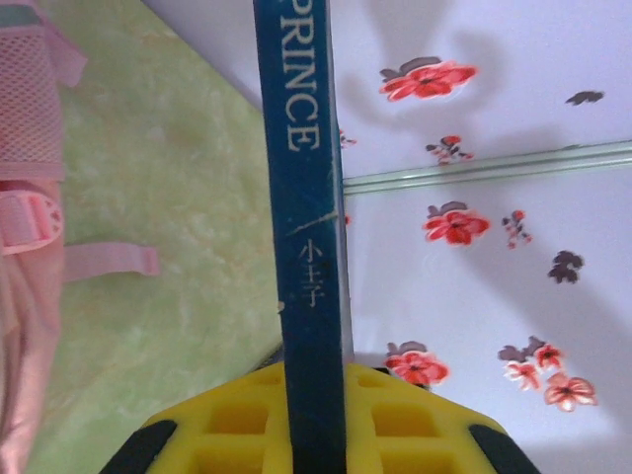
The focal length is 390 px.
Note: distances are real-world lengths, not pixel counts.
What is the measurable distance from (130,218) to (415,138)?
0.474 metres

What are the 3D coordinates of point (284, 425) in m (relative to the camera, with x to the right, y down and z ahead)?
(-0.005, 0.031, 0.064)

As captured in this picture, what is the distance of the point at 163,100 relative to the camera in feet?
1.241

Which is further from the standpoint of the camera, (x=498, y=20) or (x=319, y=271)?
(x=498, y=20)

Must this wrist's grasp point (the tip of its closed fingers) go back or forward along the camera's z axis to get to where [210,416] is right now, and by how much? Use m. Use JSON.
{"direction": "back", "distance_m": 0.029}

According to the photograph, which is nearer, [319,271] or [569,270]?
[319,271]

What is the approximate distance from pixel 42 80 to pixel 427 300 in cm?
65.9

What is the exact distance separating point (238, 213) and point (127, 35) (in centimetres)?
21.5

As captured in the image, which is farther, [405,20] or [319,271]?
[405,20]

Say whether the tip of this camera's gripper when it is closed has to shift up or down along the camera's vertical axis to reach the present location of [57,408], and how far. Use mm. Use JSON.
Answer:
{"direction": "down", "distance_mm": 91}

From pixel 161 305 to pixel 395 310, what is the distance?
495 mm

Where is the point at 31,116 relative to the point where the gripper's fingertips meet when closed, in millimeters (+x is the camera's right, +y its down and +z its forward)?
(-160, -97, 119)

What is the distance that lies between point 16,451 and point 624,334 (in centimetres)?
74.0

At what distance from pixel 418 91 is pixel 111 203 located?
0.402m

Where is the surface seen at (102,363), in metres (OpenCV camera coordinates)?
(-0.169, 0.100, 0.303)

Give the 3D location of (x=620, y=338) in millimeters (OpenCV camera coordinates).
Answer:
(467, 156, 589)

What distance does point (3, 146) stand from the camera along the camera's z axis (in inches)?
8.00

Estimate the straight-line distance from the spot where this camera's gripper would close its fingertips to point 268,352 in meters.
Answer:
0.445

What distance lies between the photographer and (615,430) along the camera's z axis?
0.569m

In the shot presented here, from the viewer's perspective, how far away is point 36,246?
0.210m

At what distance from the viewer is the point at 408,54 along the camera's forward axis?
0.449 metres

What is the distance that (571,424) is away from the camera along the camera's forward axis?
59.3 cm

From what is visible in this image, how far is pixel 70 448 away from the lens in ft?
0.910

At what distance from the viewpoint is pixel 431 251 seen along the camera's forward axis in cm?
74.4

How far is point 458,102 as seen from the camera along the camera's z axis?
21.28 inches

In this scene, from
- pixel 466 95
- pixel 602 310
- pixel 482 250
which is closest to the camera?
pixel 466 95

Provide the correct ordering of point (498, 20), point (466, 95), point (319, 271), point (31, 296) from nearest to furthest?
point (319, 271) → point (31, 296) → point (498, 20) → point (466, 95)
